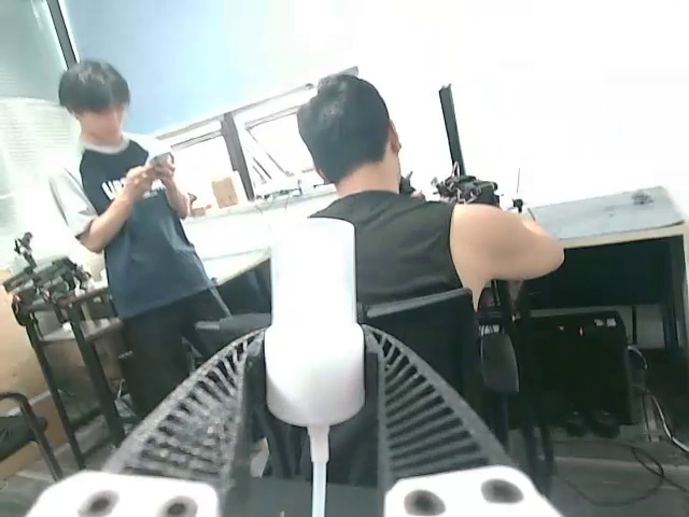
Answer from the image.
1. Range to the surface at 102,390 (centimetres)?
150.2 centimetres
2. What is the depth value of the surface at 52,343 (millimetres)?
1650 millimetres
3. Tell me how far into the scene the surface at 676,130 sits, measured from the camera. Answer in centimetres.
144.7 centimetres
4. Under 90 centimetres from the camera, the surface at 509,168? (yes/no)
No
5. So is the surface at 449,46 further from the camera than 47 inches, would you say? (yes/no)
Yes
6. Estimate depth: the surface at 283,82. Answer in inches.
72.0 inches
